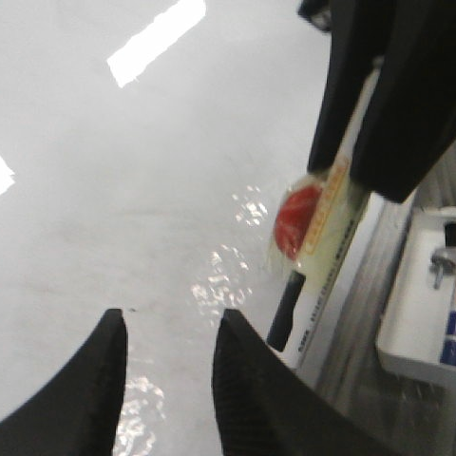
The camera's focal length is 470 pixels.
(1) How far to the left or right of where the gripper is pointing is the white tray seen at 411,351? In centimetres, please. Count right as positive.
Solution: +21.8
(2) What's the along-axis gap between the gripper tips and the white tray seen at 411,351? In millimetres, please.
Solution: 249
